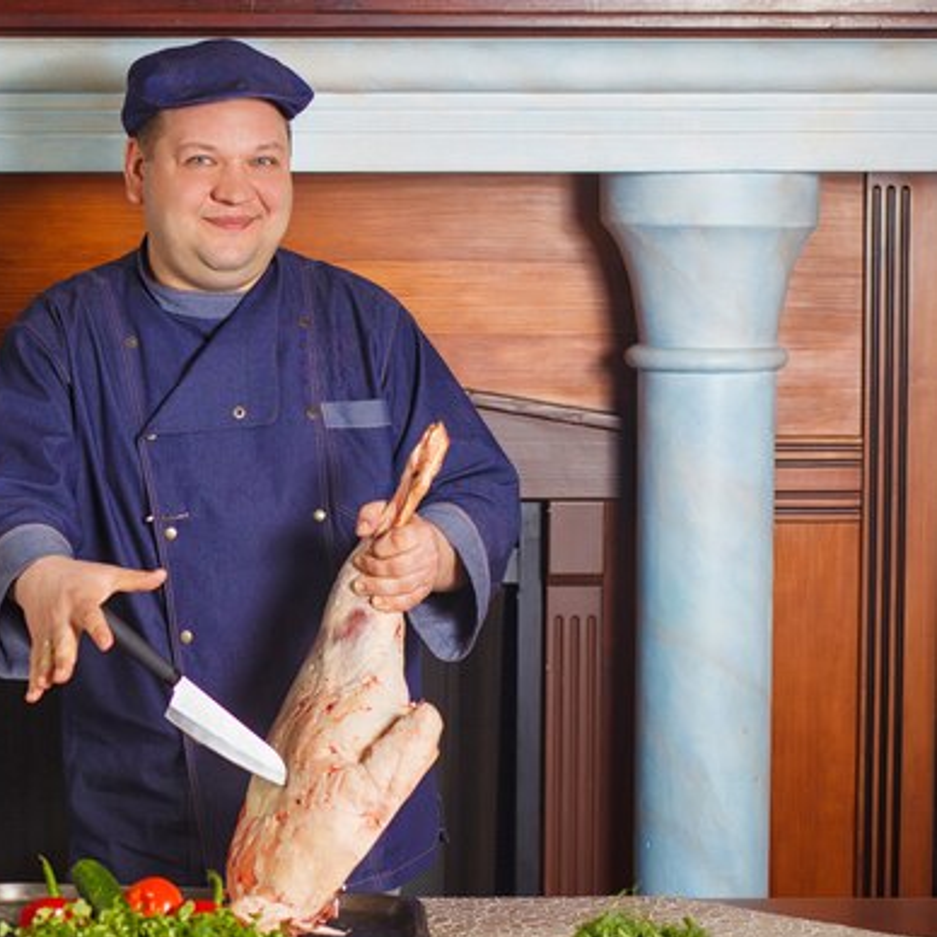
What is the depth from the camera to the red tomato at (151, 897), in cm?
318.4
